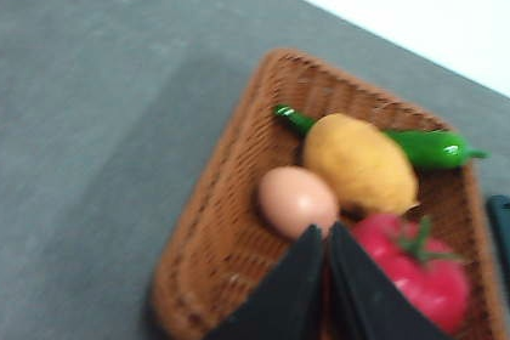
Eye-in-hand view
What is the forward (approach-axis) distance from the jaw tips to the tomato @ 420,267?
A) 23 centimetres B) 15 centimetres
B) 15 centimetres
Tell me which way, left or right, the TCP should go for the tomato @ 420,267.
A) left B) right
B) right
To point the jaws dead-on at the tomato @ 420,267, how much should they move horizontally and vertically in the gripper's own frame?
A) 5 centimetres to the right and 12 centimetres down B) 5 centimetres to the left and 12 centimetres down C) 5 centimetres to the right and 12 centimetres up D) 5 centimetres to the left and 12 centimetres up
A) 5 centimetres to the right and 12 centimetres down
